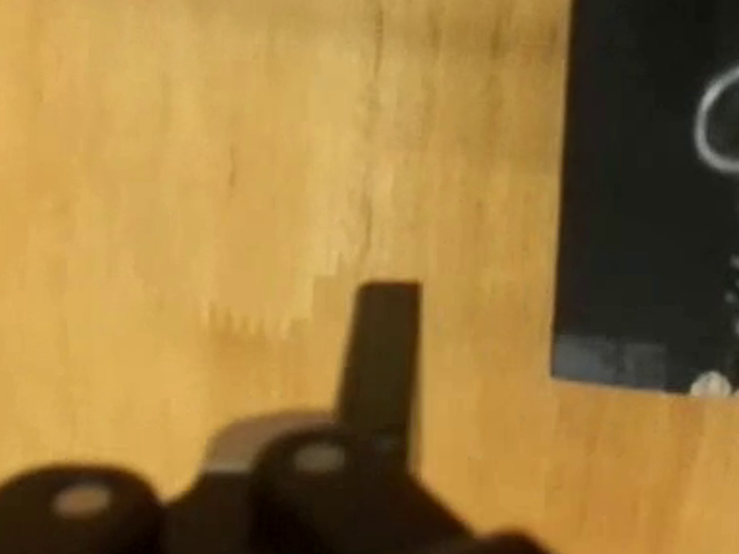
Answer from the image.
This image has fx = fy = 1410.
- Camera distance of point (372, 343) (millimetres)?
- 144 mm
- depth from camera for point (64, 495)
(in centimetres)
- 11.4 cm
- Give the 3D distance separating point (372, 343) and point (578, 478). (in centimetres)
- 14.1 cm
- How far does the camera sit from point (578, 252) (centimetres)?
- 18.0 cm
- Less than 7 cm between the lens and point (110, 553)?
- no
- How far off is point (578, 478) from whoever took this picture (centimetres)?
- 27.6 cm
